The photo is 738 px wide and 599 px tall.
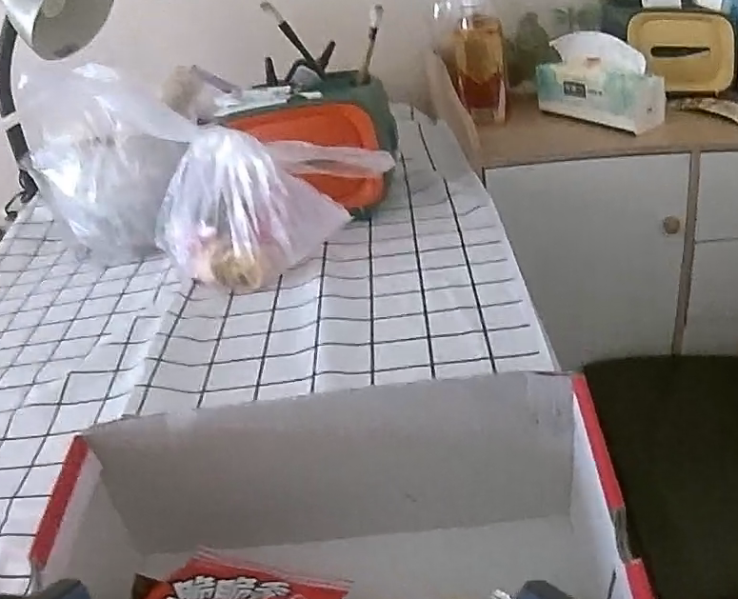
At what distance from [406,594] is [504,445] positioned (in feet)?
0.33

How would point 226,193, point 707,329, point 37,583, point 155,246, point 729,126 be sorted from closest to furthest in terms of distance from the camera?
point 37,583 < point 226,193 < point 155,246 < point 729,126 < point 707,329

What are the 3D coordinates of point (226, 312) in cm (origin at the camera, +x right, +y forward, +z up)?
(-13.6, 67.0, -1.1)

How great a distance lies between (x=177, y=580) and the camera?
1.098 feet

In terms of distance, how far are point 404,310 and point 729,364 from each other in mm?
631

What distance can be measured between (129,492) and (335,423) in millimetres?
134

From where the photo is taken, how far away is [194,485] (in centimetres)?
38.9

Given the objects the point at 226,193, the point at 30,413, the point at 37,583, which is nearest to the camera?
the point at 37,583

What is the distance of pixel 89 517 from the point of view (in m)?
0.36

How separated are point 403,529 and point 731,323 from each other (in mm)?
780

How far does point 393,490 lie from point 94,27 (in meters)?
0.76

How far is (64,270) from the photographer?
0.83 m

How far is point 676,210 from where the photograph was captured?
882 millimetres

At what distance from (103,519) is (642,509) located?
637 mm

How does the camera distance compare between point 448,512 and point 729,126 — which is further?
point 729,126

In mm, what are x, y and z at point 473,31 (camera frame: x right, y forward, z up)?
(141, 889, 357)

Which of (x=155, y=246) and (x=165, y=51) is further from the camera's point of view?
(x=165, y=51)

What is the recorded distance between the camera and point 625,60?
0.85m

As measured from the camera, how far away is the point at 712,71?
939 millimetres

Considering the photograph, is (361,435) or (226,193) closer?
(361,435)

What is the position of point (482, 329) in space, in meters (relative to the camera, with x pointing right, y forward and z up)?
(0.094, 0.584, -0.024)

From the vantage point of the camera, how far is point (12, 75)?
1.03 meters

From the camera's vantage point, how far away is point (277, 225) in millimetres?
664
